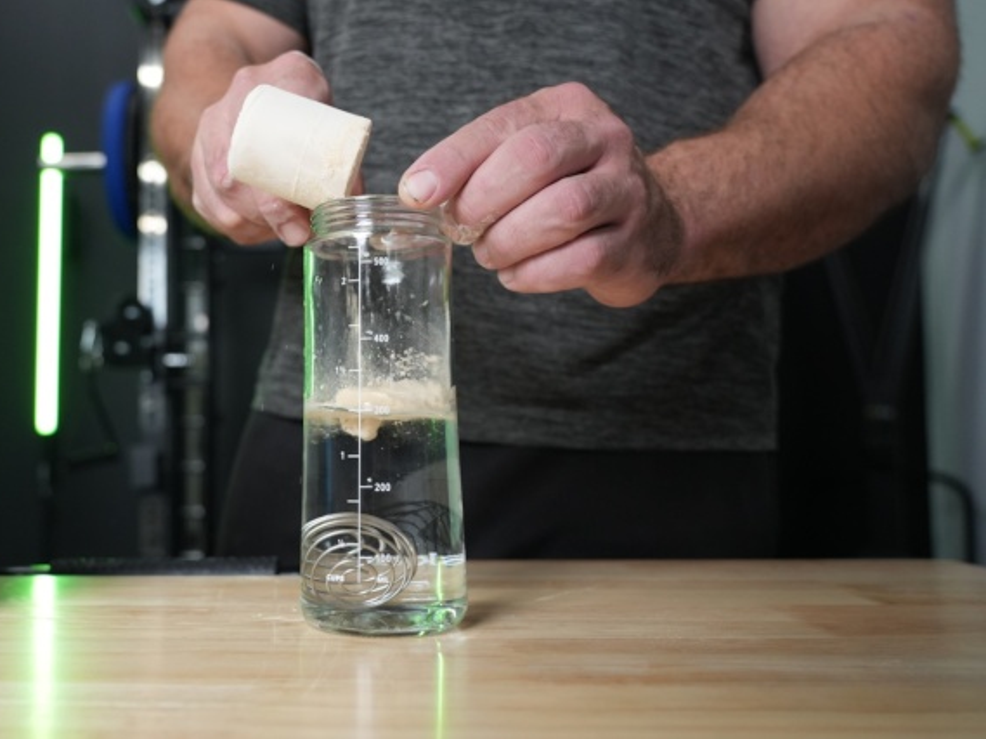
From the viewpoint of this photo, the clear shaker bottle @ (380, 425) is 26.5 in away.
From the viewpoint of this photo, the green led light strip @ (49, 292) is 102.8 in away.
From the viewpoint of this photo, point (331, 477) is 26.9 in away.
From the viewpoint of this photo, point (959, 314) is 82.8 in away.
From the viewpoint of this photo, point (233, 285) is 111.1 in away.
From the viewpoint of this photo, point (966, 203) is 82.5 in away.
